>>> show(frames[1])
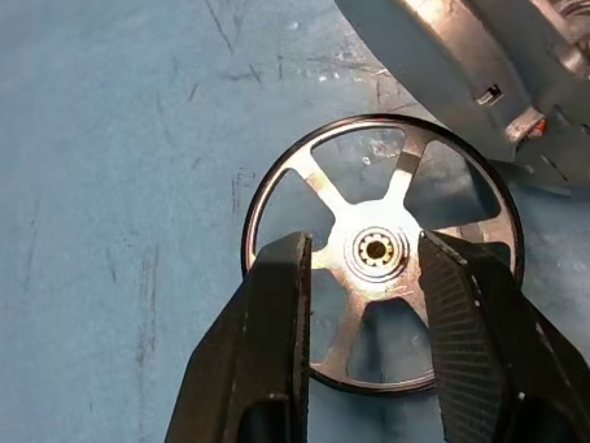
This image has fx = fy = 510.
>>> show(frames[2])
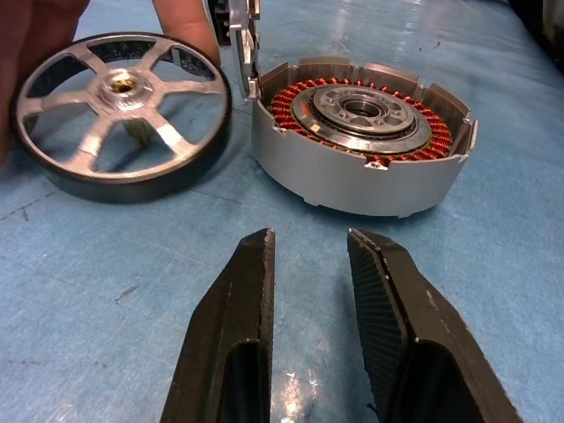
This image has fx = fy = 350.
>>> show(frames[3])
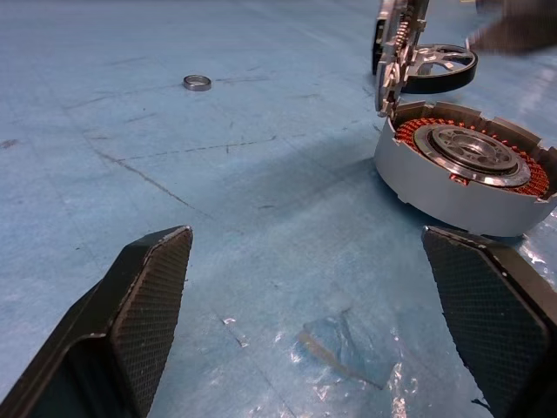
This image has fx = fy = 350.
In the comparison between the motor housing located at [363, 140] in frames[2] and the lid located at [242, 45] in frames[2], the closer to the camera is the lid.
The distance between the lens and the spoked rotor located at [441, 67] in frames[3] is 30.3 centimeters.
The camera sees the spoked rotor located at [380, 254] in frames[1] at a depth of 15.9 centimeters.
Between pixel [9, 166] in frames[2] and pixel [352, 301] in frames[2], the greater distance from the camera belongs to pixel [9, 166] in frames[2].
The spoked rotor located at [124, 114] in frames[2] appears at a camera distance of 13.2 centimeters.
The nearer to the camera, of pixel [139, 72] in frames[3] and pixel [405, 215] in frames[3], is pixel [405, 215] in frames[3].
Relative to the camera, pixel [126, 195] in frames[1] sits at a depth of 22.4 centimeters.
